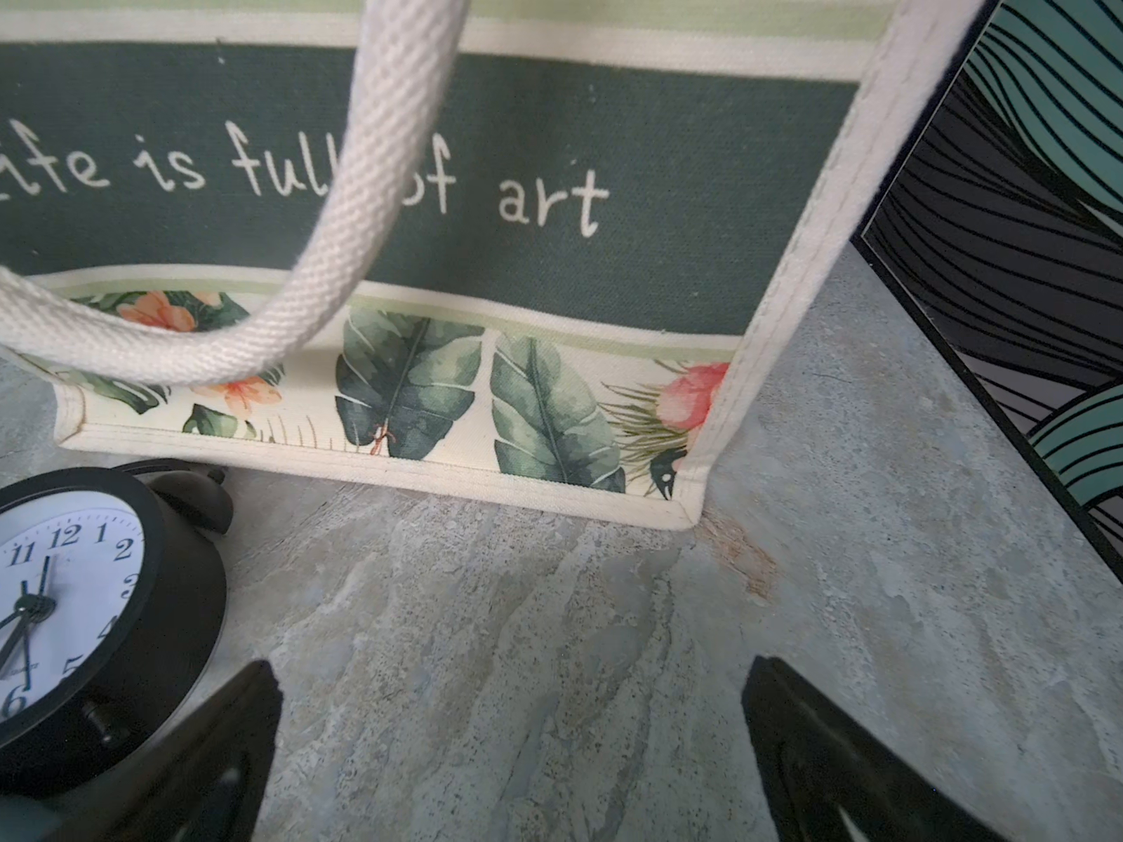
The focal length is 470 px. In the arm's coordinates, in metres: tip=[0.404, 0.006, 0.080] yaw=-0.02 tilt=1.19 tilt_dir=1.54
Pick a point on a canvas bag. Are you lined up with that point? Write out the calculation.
Canvas bag: pixel (592, 226)
Where the gripper would land if lowered straight down: (501, 753)
Error right in the picture ≈ 0.019 m
Error up in the picture ≈ 0.088 m
Picture right, in the arm's axes = (cos(yaw), sin(yaw)) = (cos(-0.02), sin(-0.02)) = (1.000, -0.020)
Picture up, in the arm's axes = (-sin(yaw), cos(yaw)) = (0.020, 1.000)
Move = error right × picture right + error up × picture up = 0.019 × (1.000, -0.020) + 0.088 × (0.020, 1.000) = (0.021, 0.088) m
New position = tip + move = (0.404, 0.006) + (0.021, 0.088) = (0.425, 0.094) m
Length of the move = √(0.021² + 0.088²) = 0.090 m
Lined up (within 0.02 m)? 0.090 ≥ 0.02, so no
